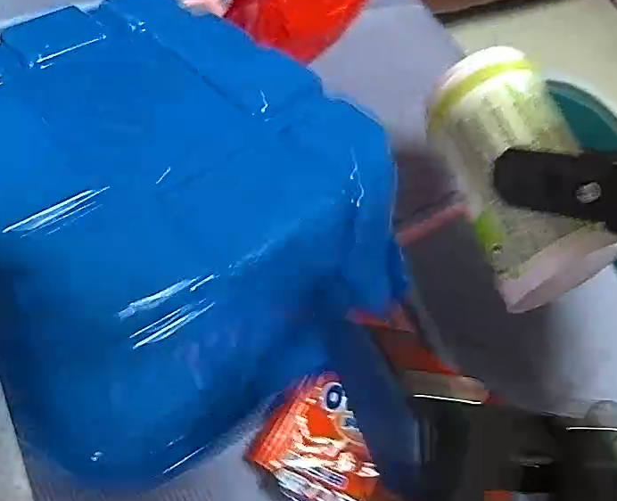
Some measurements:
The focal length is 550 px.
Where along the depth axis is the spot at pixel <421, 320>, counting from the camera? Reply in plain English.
Measured from the camera, the spot at pixel <421, 320> is 8.8 inches away.
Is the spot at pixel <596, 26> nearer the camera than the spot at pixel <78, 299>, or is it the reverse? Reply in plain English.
Of the spot at pixel <596, 26> and the spot at pixel <78, 299>, the shallower in depth is the spot at pixel <78, 299>.
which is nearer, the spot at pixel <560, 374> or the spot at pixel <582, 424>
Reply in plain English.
In the depth comparison of the spot at pixel <560, 374> and the spot at pixel <582, 424>, the closer one is the spot at pixel <582, 424>.
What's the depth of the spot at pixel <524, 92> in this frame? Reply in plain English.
The camera sees the spot at pixel <524, 92> at a depth of 7.2 inches.
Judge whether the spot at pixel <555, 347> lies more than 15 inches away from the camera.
nope
